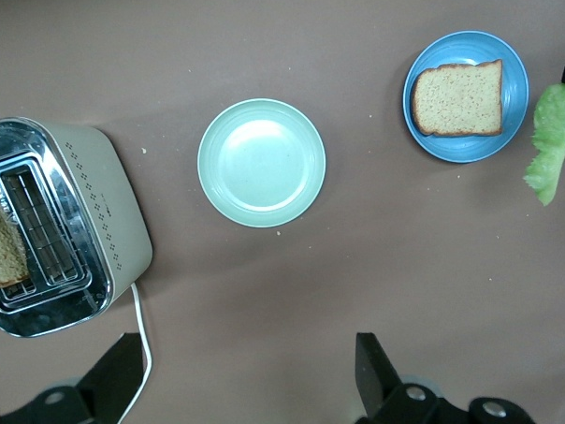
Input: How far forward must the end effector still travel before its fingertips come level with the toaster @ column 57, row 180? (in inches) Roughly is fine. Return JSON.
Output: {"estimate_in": 10}
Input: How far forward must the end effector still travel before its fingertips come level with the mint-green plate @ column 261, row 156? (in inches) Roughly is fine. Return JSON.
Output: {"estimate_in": 17}
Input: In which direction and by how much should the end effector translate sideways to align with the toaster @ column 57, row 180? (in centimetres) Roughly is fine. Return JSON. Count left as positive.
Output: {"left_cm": 23}
